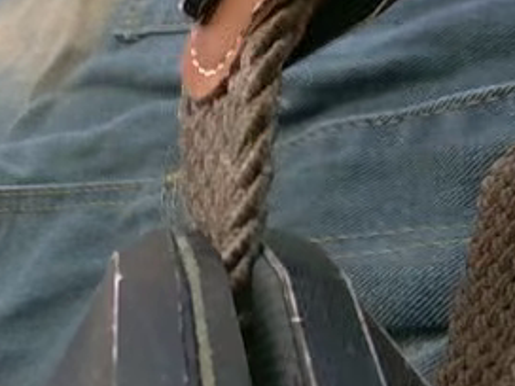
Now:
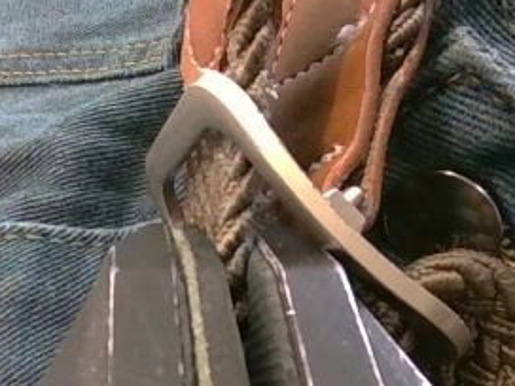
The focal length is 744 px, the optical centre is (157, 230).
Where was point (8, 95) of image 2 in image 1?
hidden
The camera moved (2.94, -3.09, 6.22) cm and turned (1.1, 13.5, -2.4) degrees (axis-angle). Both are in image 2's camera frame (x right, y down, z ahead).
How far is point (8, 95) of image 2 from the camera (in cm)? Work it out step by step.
Same point in image 1: hidden, so can't triangulate
Depth: about 21.3 cm
